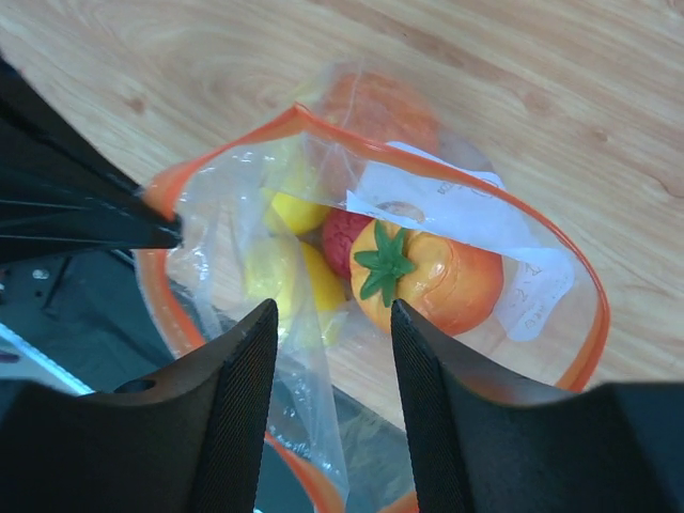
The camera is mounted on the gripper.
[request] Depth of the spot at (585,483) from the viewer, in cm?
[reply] Looks like 4.0 cm.
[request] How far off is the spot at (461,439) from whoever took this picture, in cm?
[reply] Maybe 6.7 cm.
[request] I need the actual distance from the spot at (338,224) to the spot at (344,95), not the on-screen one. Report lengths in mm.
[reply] I'd say 115 mm.
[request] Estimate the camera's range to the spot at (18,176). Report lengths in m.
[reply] Estimated at 0.123 m.
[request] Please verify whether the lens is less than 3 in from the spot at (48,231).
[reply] no
